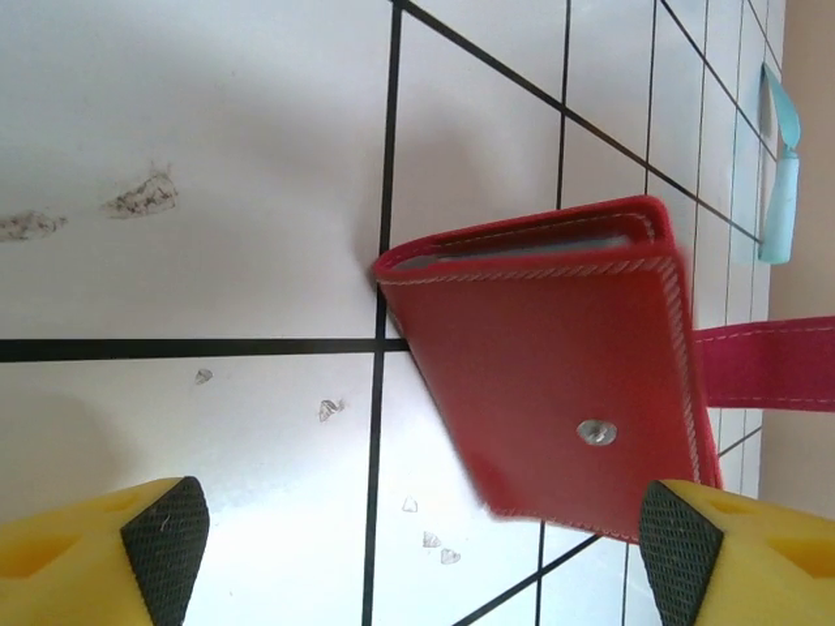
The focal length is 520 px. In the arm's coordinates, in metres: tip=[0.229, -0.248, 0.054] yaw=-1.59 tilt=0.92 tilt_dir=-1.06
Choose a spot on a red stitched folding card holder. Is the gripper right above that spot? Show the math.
Red stitched folding card holder: pixel (548, 391)
Going straight down, the gripper lands at: (277, 451)
Gap right in the image ≈ 0.053 m
Gap up in the image ≈ 0.012 m
Image right, in the arm's axes = (cos(yaw), sin(yaw)) = (cos(-1.59), sin(-1.59)) = (-0.019, -1.000)
Image up, in the arm's axes = (-sin(yaw), cos(yaw)) = (1.000, -0.019)
Move = gap right * image right + gap up * image up = 0.053 * (-0.019, -1.000) + 0.012 * (1.000, -0.019) = (0.011, -0.053) m
Target = tip + move = (0.229, -0.248) + (0.011, -0.053) = (0.240, -0.301) m
Distance to move = sqrt(0.011^2 + (-0.053)^2) = 0.054 m
Lined up (within 0.02 m)? 0.054 >= 0.02, so no
